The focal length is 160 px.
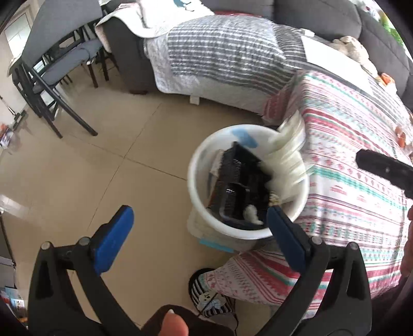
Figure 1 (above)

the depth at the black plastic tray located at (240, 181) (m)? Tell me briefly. Depth: 0.250 metres.
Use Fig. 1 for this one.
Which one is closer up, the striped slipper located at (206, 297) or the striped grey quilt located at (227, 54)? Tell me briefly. The striped slipper, I think.
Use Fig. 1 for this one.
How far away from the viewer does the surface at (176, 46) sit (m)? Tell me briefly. 0.464 metres, roughly.
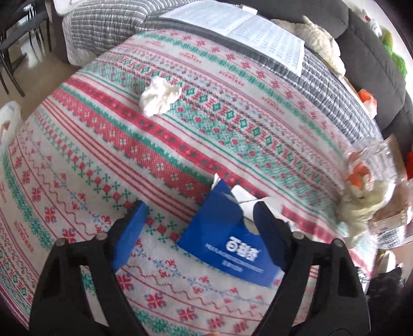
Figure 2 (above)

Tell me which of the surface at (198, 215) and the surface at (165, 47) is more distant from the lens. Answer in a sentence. The surface at (165, 47) is the farther one.
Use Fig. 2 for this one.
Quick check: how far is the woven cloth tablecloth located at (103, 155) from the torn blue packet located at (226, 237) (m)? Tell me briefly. Straight line: 0.120 metres.
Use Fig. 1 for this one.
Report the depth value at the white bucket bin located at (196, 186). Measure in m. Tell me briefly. Somewhere near 0.226 metres.
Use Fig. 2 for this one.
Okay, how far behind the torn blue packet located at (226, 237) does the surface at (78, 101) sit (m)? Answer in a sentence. That's about 0.033 metres.
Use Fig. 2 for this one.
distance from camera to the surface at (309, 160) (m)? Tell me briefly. About 0.176 metres from the camera.
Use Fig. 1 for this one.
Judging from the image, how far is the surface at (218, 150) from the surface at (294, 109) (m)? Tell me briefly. Roughly 0.256 metres in a straight line.
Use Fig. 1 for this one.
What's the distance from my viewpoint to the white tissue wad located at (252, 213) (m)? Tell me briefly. Somewhere near 0.220 metres.
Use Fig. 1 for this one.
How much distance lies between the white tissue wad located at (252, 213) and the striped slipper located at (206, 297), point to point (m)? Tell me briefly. Somewhere around 0.307 metres.
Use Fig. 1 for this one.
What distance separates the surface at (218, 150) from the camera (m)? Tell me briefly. 0.285 metres or so.
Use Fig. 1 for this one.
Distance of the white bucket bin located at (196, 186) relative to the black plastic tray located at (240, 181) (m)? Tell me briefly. Roughly 0.074 metres.
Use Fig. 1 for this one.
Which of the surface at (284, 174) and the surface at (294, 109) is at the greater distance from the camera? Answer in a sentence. I think the surface at (294, 109).
